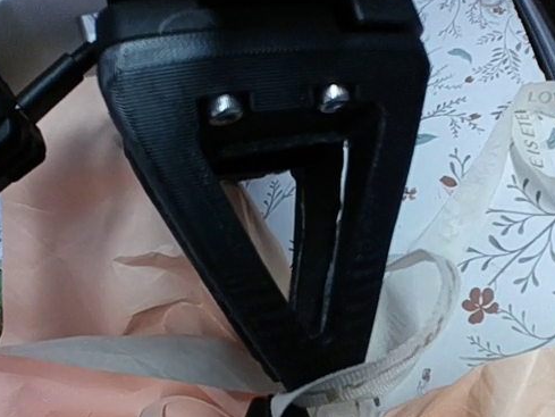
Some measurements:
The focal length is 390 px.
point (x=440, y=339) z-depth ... 16.2 cm
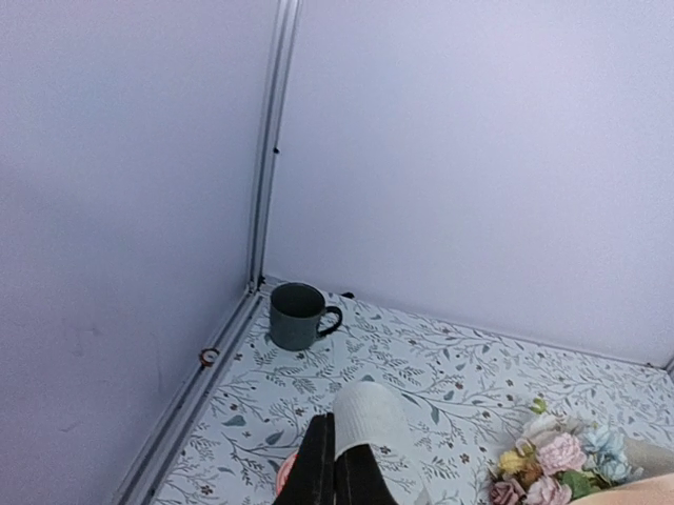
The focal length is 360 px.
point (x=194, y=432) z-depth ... 42.8 cm
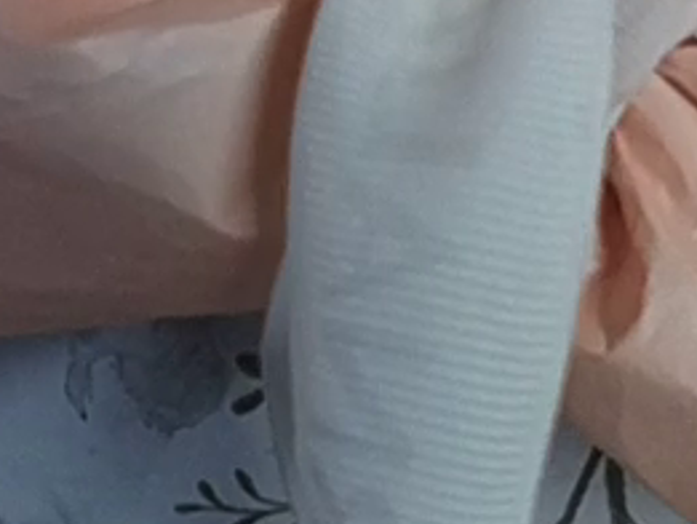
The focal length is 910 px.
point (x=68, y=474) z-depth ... 12.0 cm
